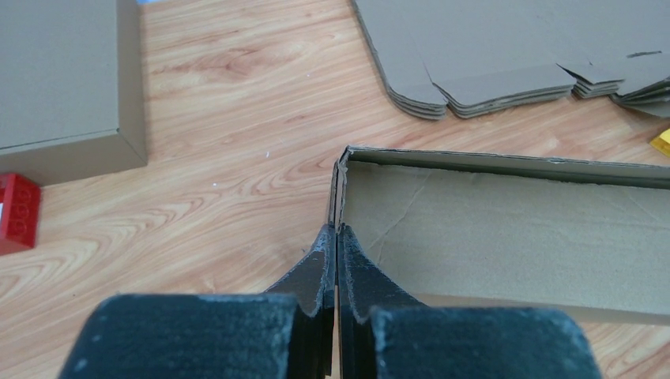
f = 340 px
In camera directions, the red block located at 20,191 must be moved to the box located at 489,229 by 14.9 inches right, 0.9 inches down and 4.6 inches back.
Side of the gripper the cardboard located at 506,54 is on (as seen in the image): right
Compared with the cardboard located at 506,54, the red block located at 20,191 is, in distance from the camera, closer.
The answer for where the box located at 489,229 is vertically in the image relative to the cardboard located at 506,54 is down.
